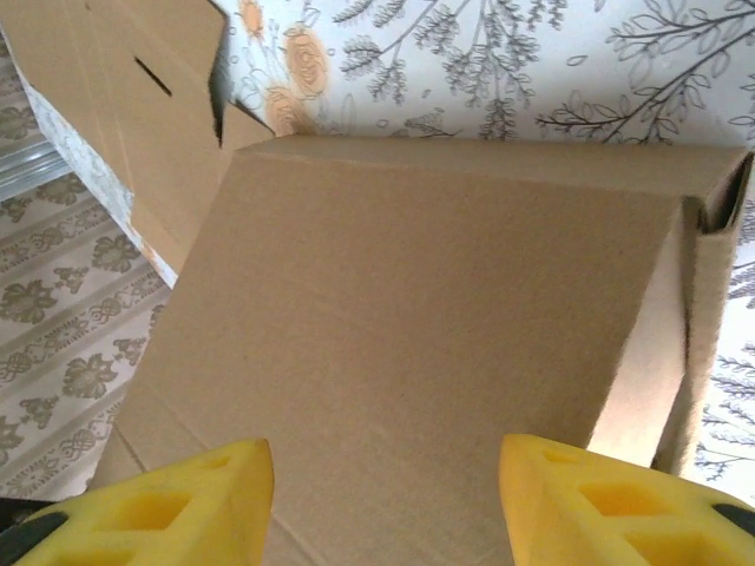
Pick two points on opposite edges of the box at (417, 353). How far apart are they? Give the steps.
Real span ≈ 21.5 cm
Endpoints: (150, 345), (696, 363)
Span in the image = √((696 − 150)² + (363 − 345)²) = 546 px
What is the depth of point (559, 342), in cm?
10.1
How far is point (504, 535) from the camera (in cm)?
9.5
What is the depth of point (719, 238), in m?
0.108
